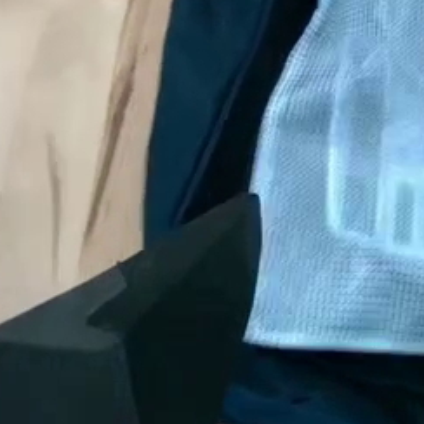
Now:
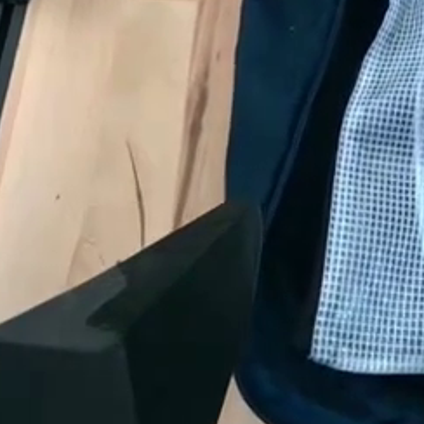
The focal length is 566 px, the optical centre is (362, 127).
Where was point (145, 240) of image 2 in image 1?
[59, 227]
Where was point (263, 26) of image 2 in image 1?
[192, 19]
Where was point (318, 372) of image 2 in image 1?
hidden
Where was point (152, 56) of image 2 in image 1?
[77, 45]
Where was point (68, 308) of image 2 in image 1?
on the gripper
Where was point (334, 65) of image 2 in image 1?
[259, 57]
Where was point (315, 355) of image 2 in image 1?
hidden
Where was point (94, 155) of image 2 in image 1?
[10, 141]
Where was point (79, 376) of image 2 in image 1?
on the gripper
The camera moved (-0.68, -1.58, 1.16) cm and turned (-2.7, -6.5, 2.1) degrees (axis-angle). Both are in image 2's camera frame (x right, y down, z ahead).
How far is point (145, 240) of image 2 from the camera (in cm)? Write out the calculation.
In image 1: (59, 227)
Lens distortion: small
Corrected for the turn = (59, 227) rotated by (2.7, 6.5, -2.1) degrees = (142, 205)
Parallax in y = 205 - 240 = -35 px
Pixels from centre = 205 - 127 = 78 px
Depth = (focal length · move down - pixels from centre · move ahead) / parallax = (566 · (-1.58) - 78 · 1.16) / (-35) = (-894.28 - 90.48) / (-35) = -984.76 / (-35) = 28.1 cm
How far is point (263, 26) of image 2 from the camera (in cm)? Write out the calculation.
In image 1: (192, 19)
Lens distortion: small
Corrected for the turn = (192, 19) rotated by (2.7, 6.5, -2.1) degrees = (254, -1)
Parallax in y = -1 - 26 = -27 px
Pixels from centre = -1 - 127 = -128 px
Depth = (focal length · move down - pixels from centre · move ahead) / parallax = (566 · (-1.58) - (-128) · 1.16) / (-27) = (-894.28 - (-148.48)) / (-27) = -745.8 / (-27) = 27.6 cm
